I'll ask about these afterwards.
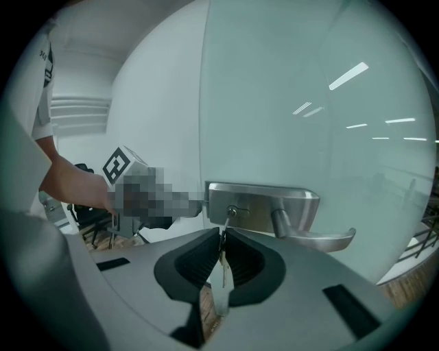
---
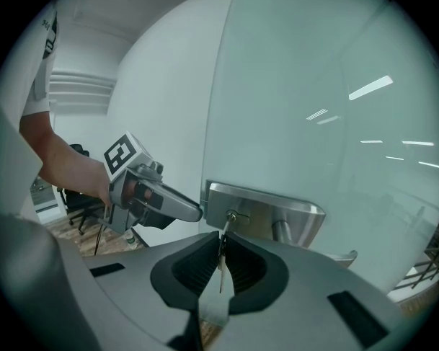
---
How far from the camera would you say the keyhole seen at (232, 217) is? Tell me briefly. The depth of the keyhole seen at (232, 217) is 14.7 centimetres.
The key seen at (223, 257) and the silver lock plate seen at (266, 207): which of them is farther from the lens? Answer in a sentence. Of the key seen at (223, 257) and the silver lock plate seen at (266, 207), the one farther from the camera is the silver lock plate.
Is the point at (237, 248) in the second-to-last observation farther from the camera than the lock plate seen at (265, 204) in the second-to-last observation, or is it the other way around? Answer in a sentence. Ranking the point at (237, 248) in the second-to-last observation and the lock plate seen at (265, 204) in the second-to-last observation by depth, the farther comes out as the lock plate seen at (265, 204) in the second-to-last observation.
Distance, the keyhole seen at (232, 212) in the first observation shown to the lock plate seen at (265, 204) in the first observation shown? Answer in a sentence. In the real scene, the keyhole seen at (232, 212) in the first observation shown and the lock plate seen at (265, 204) in the first observation shown are separated by 4.9 centimetres, point to point.
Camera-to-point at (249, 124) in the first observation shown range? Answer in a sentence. The range from the camera to the point at (249, 124) in the first observation shown is 13.7 centimetres.
